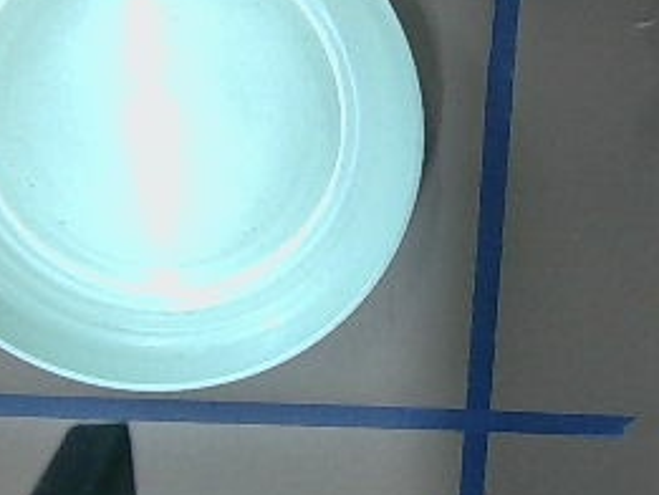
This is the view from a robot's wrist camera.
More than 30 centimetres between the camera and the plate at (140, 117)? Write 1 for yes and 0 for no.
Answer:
1
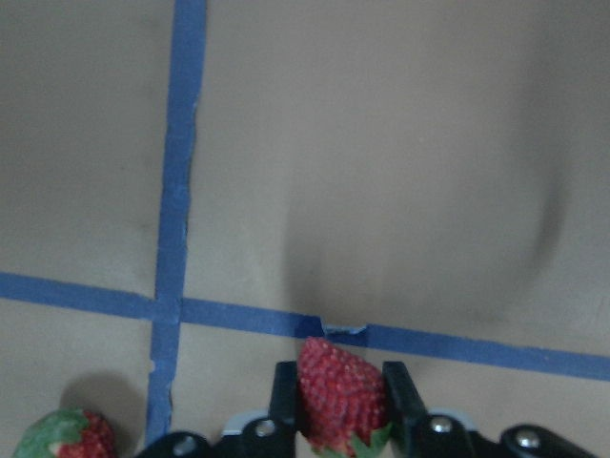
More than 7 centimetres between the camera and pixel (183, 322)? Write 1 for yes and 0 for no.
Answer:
1
